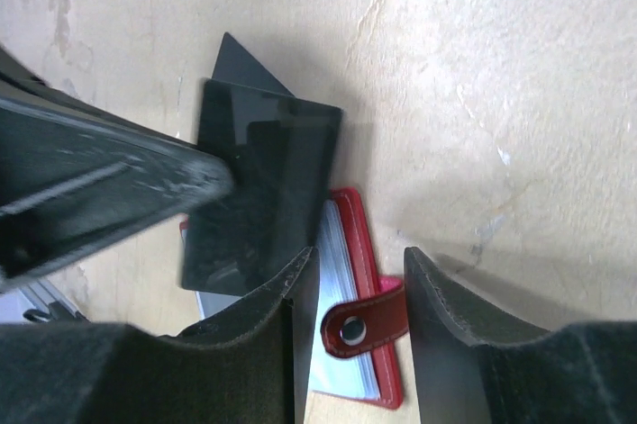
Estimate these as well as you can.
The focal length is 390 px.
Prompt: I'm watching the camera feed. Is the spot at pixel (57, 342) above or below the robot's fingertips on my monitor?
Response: Below.

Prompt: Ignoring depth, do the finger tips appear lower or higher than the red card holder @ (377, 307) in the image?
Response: Higher.

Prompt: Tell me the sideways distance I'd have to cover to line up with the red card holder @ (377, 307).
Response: Right: 0.6 cm.

